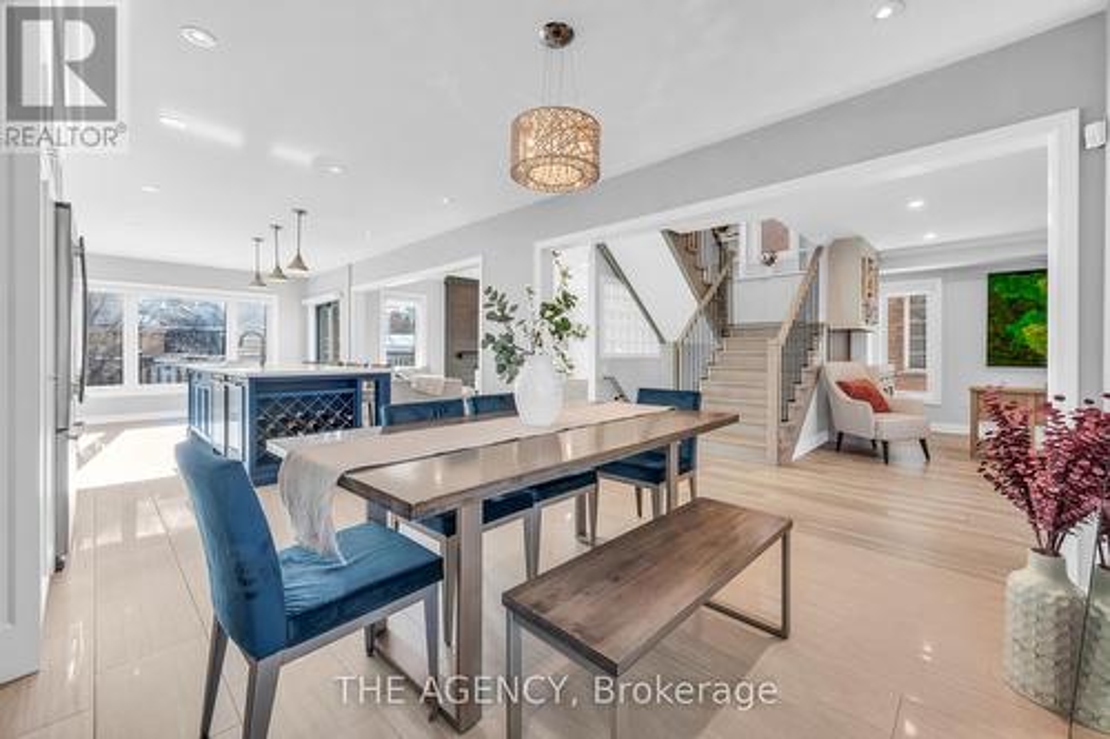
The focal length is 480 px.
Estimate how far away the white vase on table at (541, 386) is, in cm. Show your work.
Edges: (539, 354), (539, 426)
Physical size ≈ 33.7 cm
Size in the image = 426 - 354 = 72 px
Depth = focal length * physical size / size in the image = 480 * 33.7 / 72 = 224.7 cm
